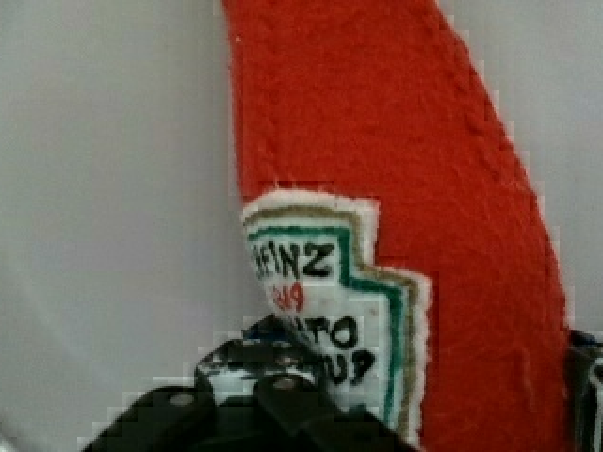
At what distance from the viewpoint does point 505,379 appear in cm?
13.0

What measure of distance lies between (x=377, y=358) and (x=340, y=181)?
39mm

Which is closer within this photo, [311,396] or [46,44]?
[311,396]

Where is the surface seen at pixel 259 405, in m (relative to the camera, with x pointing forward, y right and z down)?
(0.105, -0.008, 0.032)

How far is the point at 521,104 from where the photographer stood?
17.1cm

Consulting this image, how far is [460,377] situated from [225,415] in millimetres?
54

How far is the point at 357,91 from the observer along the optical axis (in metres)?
0.130

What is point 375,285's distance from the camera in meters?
0.126

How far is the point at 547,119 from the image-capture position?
171 mm

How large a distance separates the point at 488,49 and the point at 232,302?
0.106 metres

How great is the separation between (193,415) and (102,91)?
10.4 cm

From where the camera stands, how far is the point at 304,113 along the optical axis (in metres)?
0.129

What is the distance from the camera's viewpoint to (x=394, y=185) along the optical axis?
0.128 metres

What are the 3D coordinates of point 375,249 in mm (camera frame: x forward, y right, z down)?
(127, 16, 5)

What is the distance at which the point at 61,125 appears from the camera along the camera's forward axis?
0.540 feet

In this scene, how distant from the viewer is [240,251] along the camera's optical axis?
0.572 feet

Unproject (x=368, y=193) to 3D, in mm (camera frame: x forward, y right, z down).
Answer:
(128, 15, -7)

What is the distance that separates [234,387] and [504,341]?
0.197 feet
